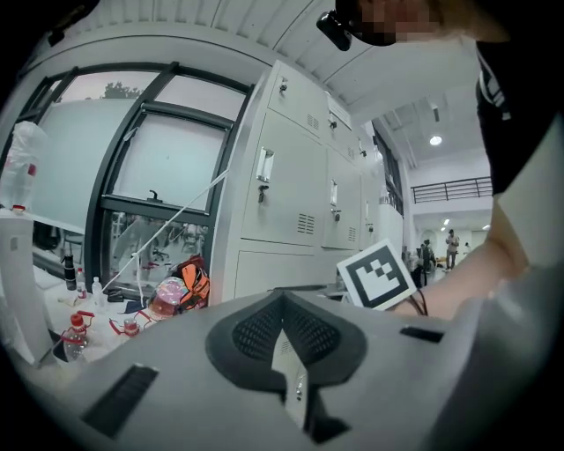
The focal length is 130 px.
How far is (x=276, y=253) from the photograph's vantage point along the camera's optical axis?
375mm

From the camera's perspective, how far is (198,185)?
2.927ft

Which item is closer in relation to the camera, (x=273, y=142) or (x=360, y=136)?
(x=273, y=142)

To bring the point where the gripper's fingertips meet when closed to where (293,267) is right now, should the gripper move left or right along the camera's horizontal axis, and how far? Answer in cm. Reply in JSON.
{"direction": "right", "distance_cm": 3.0}

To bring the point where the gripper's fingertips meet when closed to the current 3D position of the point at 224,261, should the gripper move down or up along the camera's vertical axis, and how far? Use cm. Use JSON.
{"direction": "down", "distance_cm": 3.7}

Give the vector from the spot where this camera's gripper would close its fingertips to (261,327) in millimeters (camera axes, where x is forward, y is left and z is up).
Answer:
(-37, 20, -12)

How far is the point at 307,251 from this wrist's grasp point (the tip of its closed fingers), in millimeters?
336

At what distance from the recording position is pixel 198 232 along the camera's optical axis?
0.984 m

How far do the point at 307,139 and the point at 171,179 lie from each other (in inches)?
37.77

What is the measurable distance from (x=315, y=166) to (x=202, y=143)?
98.9 cm

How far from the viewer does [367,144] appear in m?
0.797

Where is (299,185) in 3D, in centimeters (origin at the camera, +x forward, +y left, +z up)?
(42.7, -6.1, 13.1)

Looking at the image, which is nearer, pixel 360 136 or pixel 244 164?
pixel 244 164

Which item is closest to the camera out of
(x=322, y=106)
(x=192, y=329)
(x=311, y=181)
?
(x=192, y=329)

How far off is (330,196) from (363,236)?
329 mm

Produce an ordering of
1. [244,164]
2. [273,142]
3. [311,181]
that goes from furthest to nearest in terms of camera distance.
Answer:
[311,181] > [273,142] > [244,164]

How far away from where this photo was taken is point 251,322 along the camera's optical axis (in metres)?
0.066

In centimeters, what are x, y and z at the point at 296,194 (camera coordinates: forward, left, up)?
(42.0, -5.1, 9.9)

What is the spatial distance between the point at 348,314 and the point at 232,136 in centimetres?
131.7

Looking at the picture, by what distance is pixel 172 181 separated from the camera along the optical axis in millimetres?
792

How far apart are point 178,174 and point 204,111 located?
0.613m

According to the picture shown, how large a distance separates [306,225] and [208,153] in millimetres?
1010

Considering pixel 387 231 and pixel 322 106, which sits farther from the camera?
pixel 387 231

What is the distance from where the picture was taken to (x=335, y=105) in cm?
61.0

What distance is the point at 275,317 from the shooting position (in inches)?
3.56

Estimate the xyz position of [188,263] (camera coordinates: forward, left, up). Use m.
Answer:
(0.966, 0.777, -0.327)

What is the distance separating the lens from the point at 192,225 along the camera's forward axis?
94.7 cm
